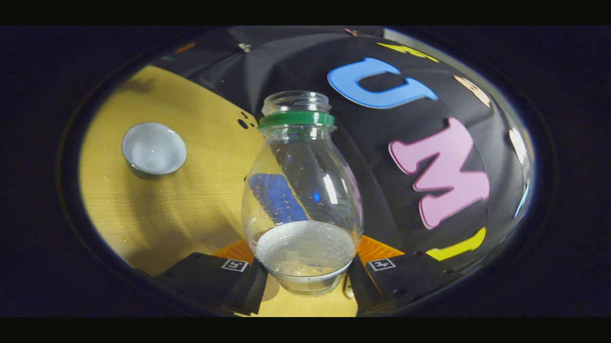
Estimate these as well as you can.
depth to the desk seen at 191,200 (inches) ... 5
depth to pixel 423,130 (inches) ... 13
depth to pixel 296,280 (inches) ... 3
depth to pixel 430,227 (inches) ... 13
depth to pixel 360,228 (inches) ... 3
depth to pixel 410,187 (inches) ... 14
